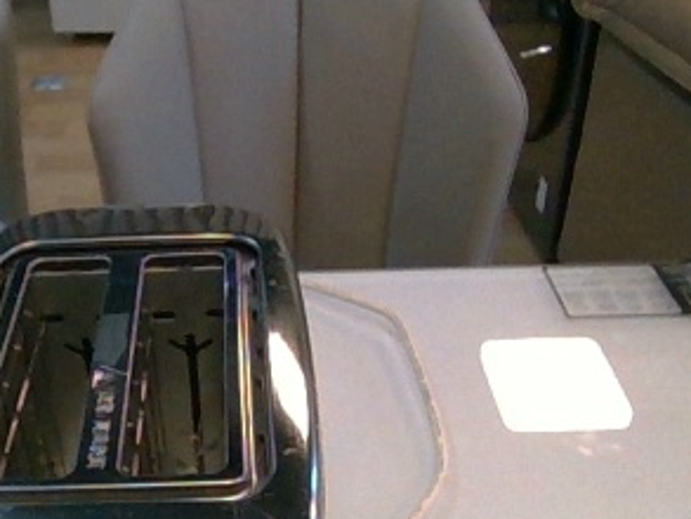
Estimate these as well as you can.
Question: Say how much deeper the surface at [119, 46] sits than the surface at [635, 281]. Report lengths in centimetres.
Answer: 27.0 centimetres.

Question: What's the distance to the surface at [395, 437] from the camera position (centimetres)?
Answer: 61.0 centimetres.

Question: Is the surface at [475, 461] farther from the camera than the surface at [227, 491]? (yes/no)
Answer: Yes.

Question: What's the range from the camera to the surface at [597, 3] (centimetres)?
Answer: 180.7 centimetres.

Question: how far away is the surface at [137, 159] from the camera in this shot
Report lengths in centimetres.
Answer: 105.3 centimetres.

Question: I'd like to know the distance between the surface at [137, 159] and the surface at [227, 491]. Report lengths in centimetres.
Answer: 79.9 centimetres.

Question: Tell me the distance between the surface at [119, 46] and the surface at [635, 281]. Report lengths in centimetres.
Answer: 61.2 centimetres.

